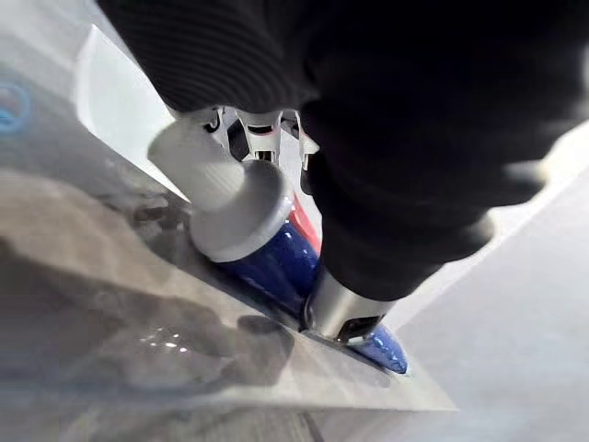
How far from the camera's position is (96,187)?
7.8 cm

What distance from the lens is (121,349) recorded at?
0.051 m

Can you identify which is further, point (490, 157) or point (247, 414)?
point (247, 414)

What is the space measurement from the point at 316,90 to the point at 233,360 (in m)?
0.064

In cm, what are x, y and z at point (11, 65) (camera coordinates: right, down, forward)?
(-10.8, -6.1, 10.1)

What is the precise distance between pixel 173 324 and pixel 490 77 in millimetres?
74

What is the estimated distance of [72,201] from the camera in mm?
66

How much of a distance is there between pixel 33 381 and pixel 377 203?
6.5 centimetres

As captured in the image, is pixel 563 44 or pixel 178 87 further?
pixel 178 87

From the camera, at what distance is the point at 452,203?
54mm

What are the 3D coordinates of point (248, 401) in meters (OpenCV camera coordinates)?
(-0.013, 0.041, 0.067)

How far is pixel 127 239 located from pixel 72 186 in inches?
0.71

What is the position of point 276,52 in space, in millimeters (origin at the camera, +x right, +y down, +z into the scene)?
(-5, -34, 53)

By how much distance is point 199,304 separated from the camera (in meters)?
0.076

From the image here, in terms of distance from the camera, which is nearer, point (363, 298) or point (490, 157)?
point (490, 157)

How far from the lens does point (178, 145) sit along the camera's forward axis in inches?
3.21

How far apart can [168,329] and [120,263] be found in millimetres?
20

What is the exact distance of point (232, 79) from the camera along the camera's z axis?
0.208ft

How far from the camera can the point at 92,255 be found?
2.38 inches

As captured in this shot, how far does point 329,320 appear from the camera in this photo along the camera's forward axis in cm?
8.3
